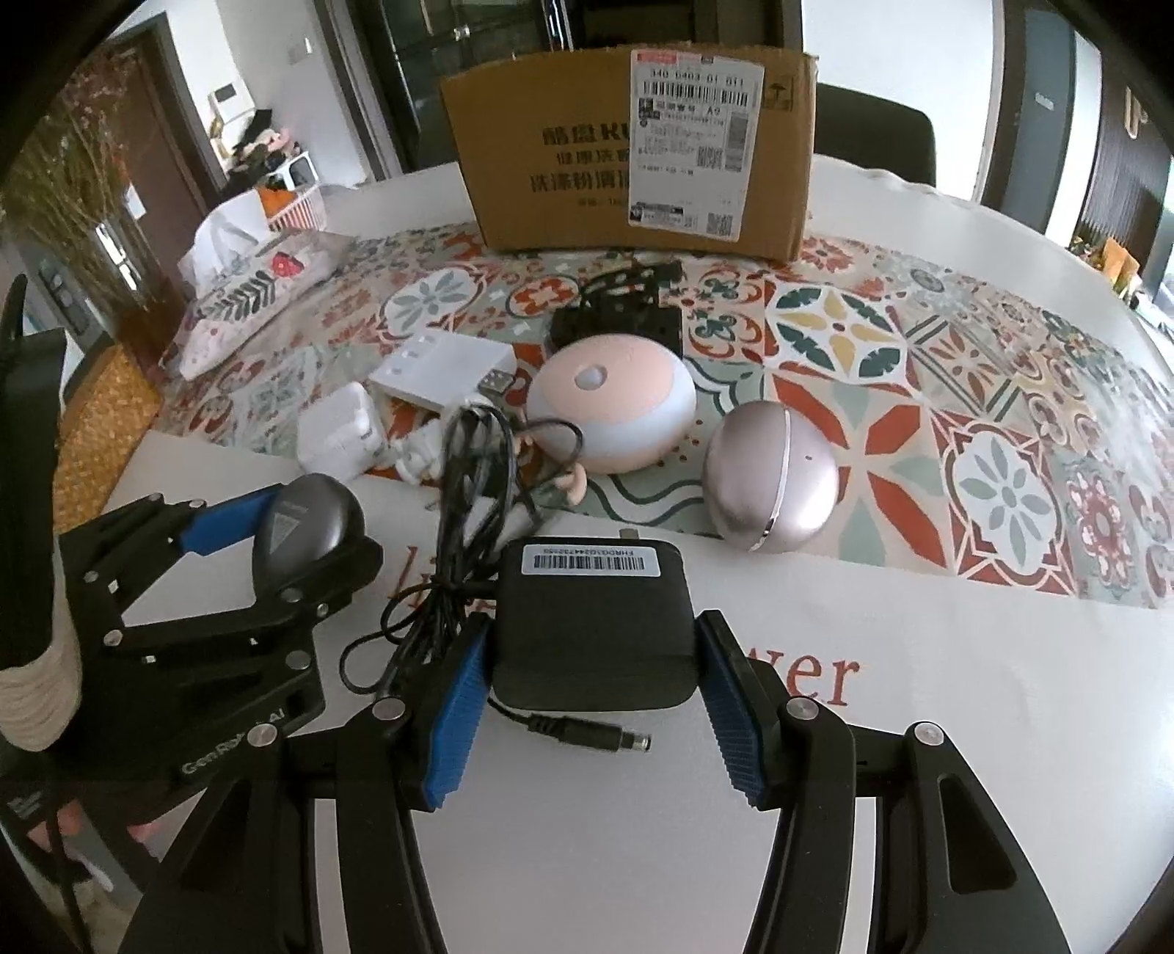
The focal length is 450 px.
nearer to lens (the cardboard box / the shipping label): shipping label
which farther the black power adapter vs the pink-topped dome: pink-topped dome
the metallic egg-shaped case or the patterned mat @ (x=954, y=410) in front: metallic egg-shaped case
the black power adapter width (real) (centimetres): 4.8
